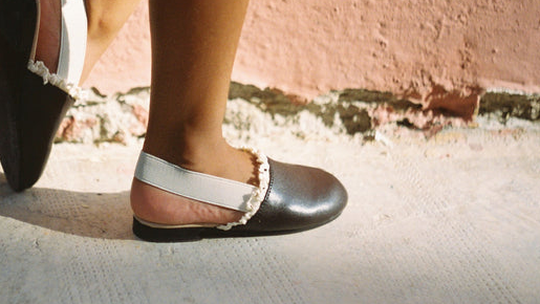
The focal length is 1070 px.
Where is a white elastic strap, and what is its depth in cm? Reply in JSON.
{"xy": [194, 183], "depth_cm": 88.9}
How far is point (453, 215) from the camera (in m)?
0.982
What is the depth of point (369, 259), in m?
0.904
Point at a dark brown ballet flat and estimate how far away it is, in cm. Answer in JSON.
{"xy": [30, 80], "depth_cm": 91.8}
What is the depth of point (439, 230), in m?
0.955
